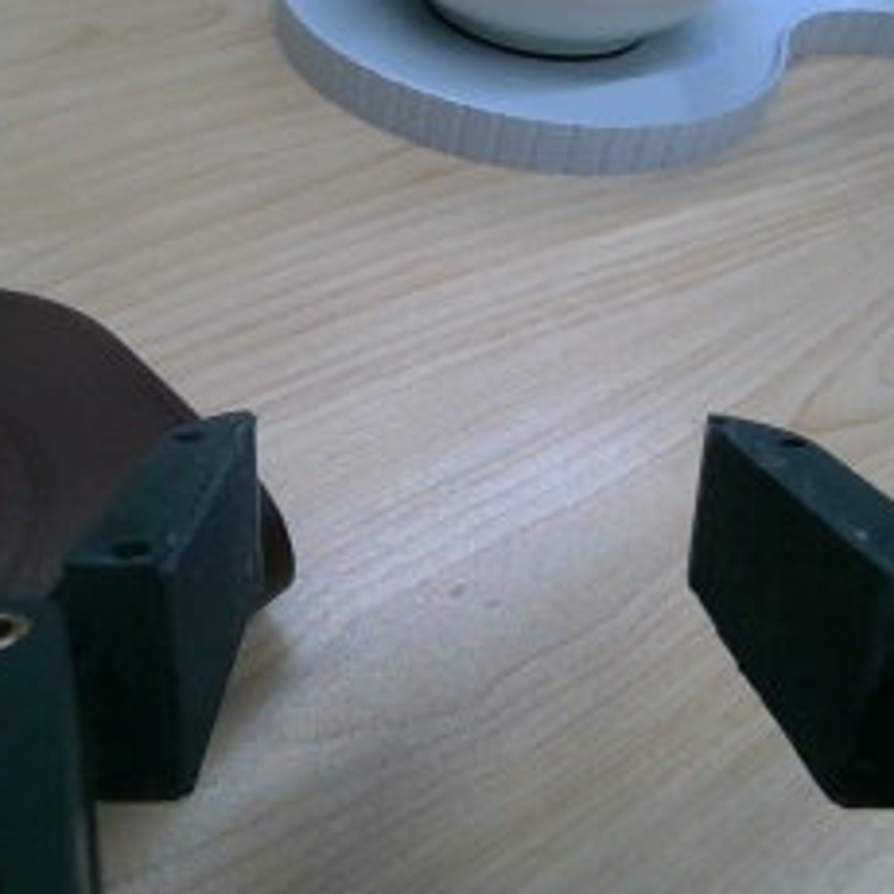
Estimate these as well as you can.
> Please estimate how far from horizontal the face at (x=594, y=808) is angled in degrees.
~0 deg
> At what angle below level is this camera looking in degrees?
~51 deg
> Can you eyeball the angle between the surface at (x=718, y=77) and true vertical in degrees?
~89 deg
